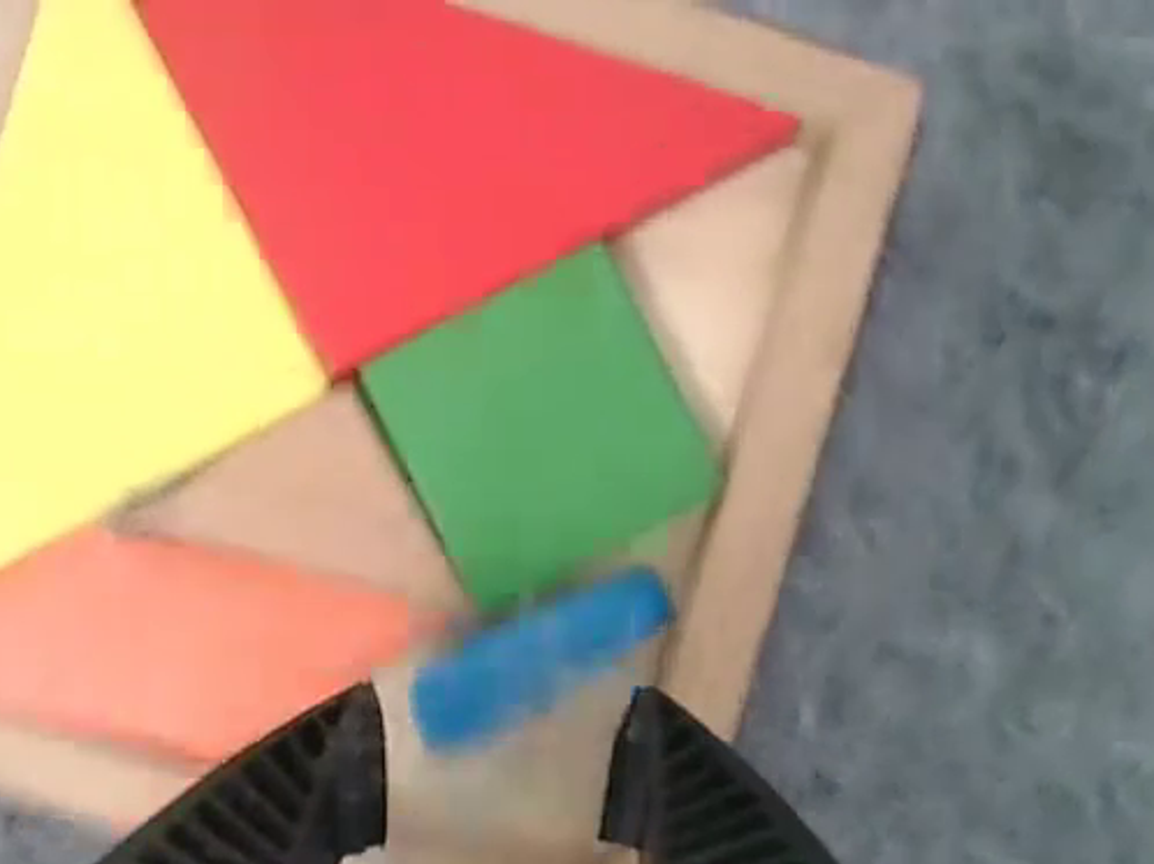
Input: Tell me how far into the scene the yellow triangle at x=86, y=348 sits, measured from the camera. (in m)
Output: approx. 0.148 m
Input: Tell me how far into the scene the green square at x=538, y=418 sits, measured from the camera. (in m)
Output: approx. 0.147 m
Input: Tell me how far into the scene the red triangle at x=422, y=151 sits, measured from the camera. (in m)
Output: approx. 0.146 m
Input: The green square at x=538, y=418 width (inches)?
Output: approx. 1.5 in
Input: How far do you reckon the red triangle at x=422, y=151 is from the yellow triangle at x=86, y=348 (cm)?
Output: approx. 5.4 cm
